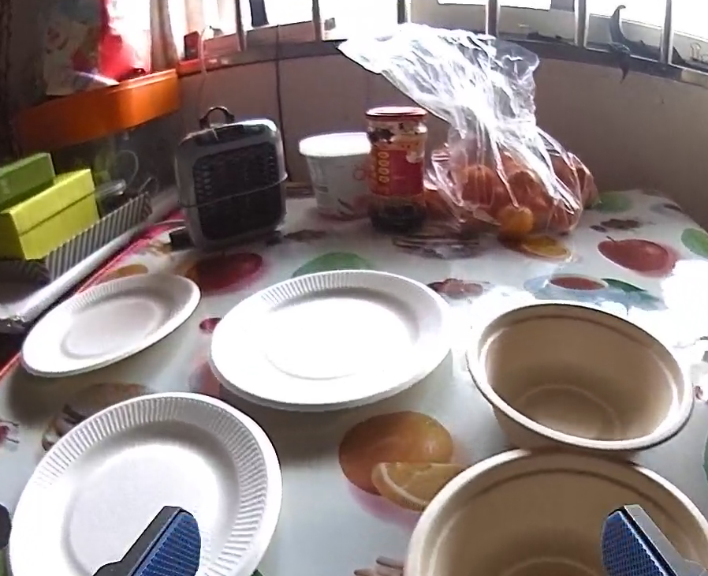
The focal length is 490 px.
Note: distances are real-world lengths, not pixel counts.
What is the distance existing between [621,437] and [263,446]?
0.208 metres

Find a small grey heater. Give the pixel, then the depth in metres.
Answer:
(232, 191), 0.507 metres

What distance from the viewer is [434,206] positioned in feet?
1.830

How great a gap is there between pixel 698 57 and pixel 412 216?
605mm

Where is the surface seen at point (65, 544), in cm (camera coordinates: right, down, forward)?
(-17.0, 13.6, 21.3)

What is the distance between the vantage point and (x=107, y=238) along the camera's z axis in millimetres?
636

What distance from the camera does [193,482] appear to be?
0.250 meters

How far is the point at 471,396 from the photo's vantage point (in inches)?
11.72

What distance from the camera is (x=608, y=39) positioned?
654mm

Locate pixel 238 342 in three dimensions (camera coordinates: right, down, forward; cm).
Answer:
(-8.6, 3.9, 35.1)

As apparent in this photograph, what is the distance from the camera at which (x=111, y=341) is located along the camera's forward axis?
1.276 feet

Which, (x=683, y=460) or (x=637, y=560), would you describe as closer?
(x=637, y=560)

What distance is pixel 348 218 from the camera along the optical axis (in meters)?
0.591

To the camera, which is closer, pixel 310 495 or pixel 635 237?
pixel 310 495

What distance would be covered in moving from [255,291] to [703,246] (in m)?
0.499

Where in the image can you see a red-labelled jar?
[397,164]

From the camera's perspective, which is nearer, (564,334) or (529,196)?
(564,334)

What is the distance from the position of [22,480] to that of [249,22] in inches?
30.97

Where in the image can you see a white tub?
(336,168)

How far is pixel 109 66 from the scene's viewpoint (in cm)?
67.1
